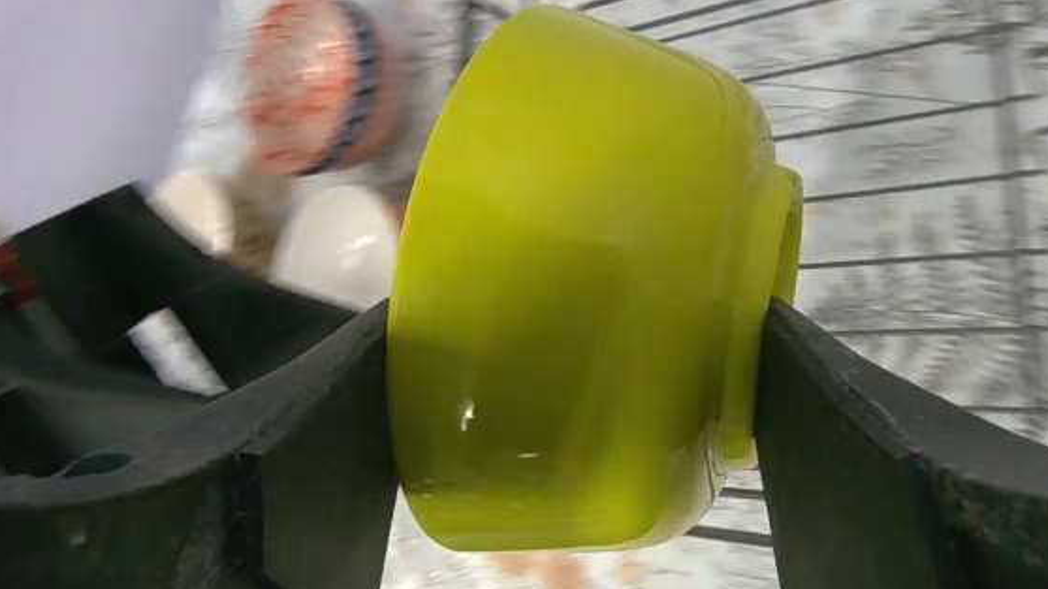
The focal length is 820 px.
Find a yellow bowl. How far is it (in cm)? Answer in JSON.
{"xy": [597, 262], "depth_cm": 11.8}
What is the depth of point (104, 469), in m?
0.074
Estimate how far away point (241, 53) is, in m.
0.683
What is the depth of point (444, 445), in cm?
12.2
